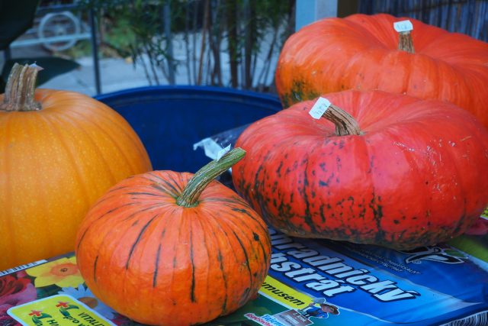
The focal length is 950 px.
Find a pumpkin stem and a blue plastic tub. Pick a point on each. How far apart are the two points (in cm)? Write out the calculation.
Pumpkin stem: pixel (207, 177), depth ≈ 99.4 cm
Blue plastic tub: pixel (185, 118), depth ≈ 157.2 cm
Difference in the image plane ≈ 10.6 cm
Depth difference = 157.2 − 99.4 = 57.8 cm
Total distance = √(difference in the image plane² + depth difference²) = √(10.6² + 57.8²) = 58.8 cm
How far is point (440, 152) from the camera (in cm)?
108.2
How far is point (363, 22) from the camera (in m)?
1.415
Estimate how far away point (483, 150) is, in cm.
111.1
